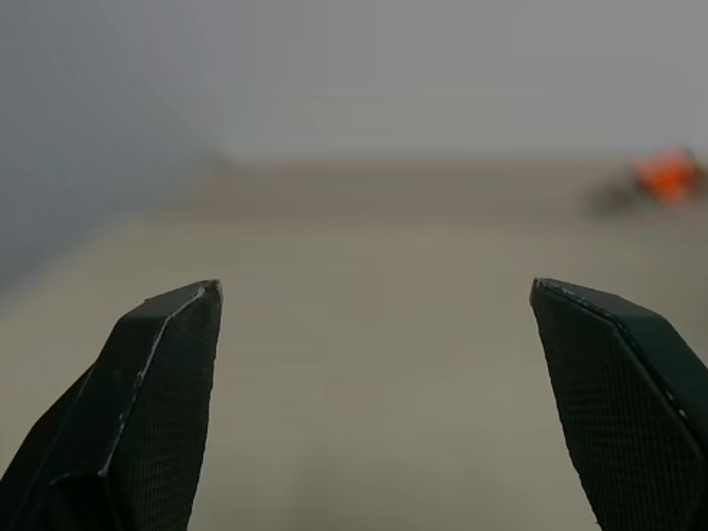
Which is closer to the camera if you compare pixel column 111, row 450 and pixel column 552, row 336?
[1] pixel column 552, row 336
[2] pixel column 111, row 450
2
From where this photo was taken, how far away is pixel column 613, row 390?
[1] 11.0 cm
[2] 7.6 cm
2
Range to pixel column 646, row 326?
[1] 11.8 cm
[2] 7.6 cm
2
Any idea how far pixel column 687, row 411 is from pixel column 111, row 450?
[1] 6.2 cm
[2] 11.5 cm
1
What is the true 3D distance from pixel column 613, row 390 to pixel column 646, row 326?
0.9 cm.
depth of pixel column 687, row 411
[1] 6.4 cm
[2] 13.4 cm
[3] 28.2 cm
1
Work out how far pixel column 645, row 453 is from the camera's viewpoint.
[1] 6.9 cm
[2] 10.6 cm
1
